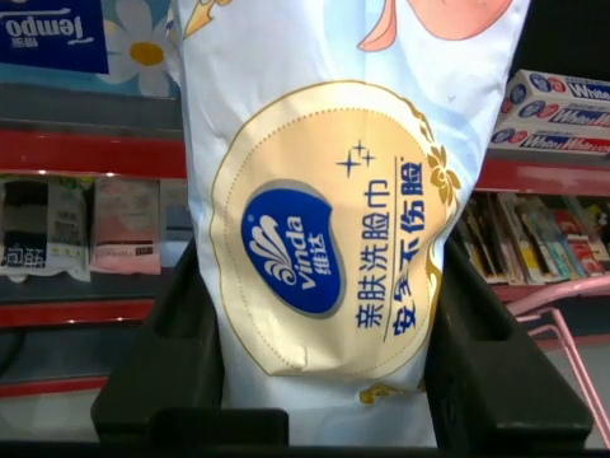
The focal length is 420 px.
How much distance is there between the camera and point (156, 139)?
0.38 meters

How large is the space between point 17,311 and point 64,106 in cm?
44.9

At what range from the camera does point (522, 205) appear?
1066 millimetres

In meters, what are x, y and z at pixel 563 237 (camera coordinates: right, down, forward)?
(0.647, 0.022, 1.067)

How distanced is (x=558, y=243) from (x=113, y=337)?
1119 mm

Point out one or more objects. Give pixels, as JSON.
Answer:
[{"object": "held tissue pack", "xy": [322, 216]}]

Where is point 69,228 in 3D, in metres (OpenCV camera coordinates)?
(-0.401, 0.000, 0.680)

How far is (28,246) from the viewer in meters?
0.63

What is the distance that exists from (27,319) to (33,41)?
1.670 ft

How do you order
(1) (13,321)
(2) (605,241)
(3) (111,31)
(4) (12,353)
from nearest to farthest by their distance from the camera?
(3) (111,31) < (1) (13,321) < (4) (12,353) < (2) (605,241)

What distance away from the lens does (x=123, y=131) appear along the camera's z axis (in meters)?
0.37

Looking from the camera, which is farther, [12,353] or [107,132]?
[12,353]

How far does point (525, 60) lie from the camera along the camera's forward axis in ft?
1.55

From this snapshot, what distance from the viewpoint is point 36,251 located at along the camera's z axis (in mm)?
633

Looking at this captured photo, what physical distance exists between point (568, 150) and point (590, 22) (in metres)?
0.15

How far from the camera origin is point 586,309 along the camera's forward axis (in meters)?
1.39

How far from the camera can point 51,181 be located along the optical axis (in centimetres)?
68.9

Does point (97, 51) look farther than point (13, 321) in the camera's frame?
No
